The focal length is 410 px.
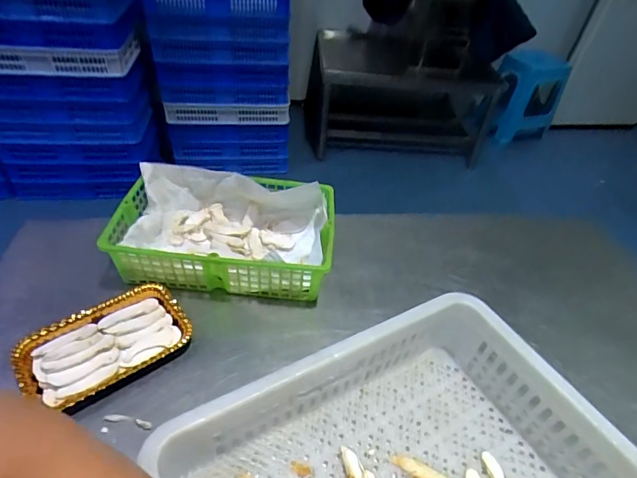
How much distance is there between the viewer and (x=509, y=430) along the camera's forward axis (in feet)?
1.626

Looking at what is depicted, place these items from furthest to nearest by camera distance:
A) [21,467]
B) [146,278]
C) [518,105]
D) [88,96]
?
1. [518,105]
2. [88,96]
3. [146,278]
4. [21,467]

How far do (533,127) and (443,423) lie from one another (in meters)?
2.549

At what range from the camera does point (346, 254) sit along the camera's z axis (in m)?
0.723

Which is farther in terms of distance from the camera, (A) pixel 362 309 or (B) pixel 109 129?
(B) pixel 109 129

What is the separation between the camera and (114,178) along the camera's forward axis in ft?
5.733

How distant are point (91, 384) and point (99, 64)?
4.425 ft

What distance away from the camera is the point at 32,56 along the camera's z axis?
1.415 meters

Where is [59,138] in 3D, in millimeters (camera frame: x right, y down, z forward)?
(-1041, -404, 1654)

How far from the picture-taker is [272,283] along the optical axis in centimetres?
58.7

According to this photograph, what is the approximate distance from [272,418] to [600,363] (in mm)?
489

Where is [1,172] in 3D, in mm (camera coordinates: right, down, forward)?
(-1319, -277, 1711)

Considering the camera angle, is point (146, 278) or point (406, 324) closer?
point (406, 324)

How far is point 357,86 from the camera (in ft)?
6.277

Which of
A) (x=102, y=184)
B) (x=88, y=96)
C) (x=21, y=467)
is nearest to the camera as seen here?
(x=21, y=467)

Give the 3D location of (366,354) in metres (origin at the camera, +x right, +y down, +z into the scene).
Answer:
(0.054, 0.131, 0.466)

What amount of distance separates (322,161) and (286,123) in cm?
31.7

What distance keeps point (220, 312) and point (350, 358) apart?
0.738 ft

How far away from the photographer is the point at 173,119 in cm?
177.6

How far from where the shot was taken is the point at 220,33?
1753 mm

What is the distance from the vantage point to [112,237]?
0.579 meters

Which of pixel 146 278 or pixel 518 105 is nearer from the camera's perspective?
pixel 146 278

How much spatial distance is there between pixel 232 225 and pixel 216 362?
247 millimetres
